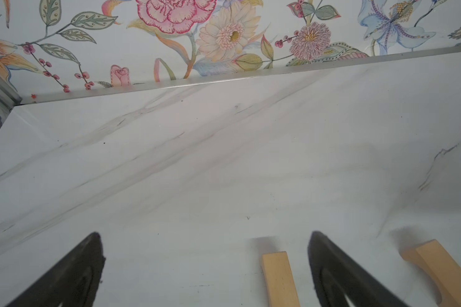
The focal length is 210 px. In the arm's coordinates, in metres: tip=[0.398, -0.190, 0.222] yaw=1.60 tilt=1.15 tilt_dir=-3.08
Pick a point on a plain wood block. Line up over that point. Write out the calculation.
Plain wood block: at (282, 305)
Spot straight below the gripper: (217, 286)
Gap right in the image: about 0.070 m
Gap up in the image: about -0.018 m
Image right, in the arm's axes = (cos(yaw), sin(yaw)) = (cos(1.60), sin(1.60)) = (-0.029, 1.000)
Image up, in the arm's axes = (-sin(yaw), cos(yaw)) = (-1.000, -0.029)
Move = gap right * image right + gap up * image up = 0.070 * (-0.029, 1.000) + (-0.018) * (-1.000, -0.029) = (0.016, 0.071) m
New position = tip + move = (0.398, -0.190) + (0.016, 0.071) = (0.414, -0.119) m
Length of the move = sqrt(0.016^2 + 0.071^2) = 0.073 m
Already lined up (within 0.02 m)? 0.073 >= 0.02, so no
